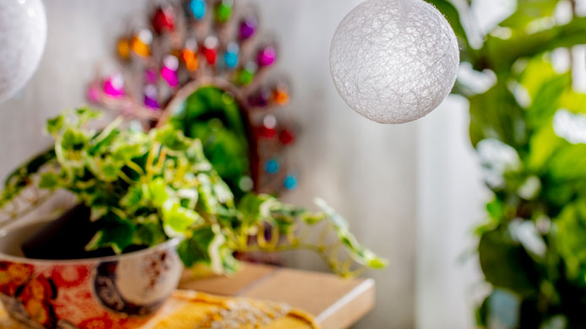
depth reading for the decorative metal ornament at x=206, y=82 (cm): 111.9
